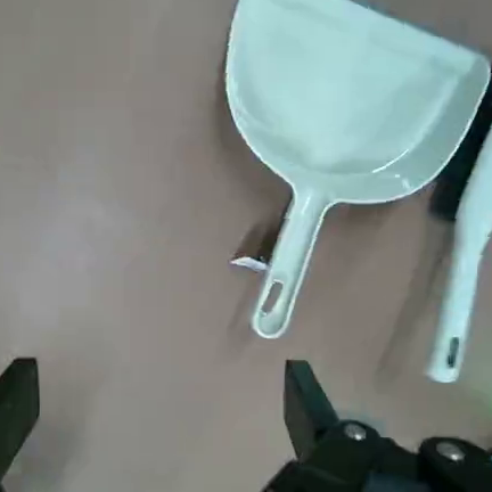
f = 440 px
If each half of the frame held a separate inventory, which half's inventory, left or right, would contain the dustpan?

right

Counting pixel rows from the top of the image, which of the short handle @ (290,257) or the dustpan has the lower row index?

the dustpan

